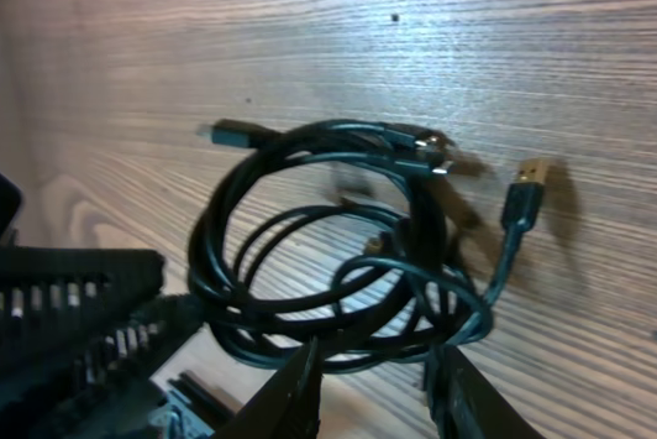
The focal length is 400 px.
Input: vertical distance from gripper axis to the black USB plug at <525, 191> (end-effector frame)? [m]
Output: Up: 0.013 m
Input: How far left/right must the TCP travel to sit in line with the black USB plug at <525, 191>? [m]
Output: Right: 0.059 m
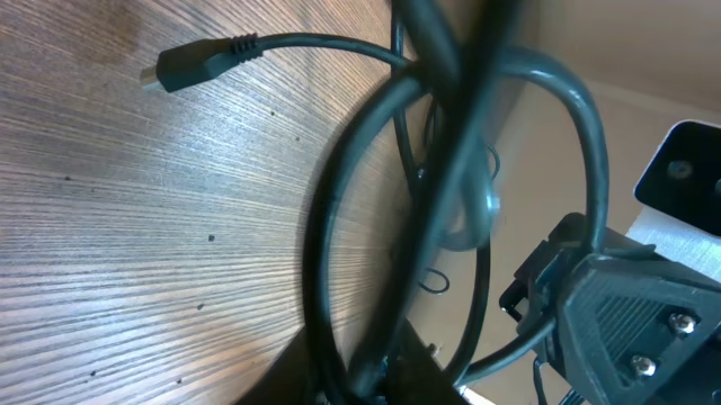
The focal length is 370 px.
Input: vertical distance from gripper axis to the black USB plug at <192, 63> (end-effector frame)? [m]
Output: Up: 0.058 m
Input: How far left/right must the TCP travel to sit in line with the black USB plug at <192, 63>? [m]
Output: Left: 0.073 m
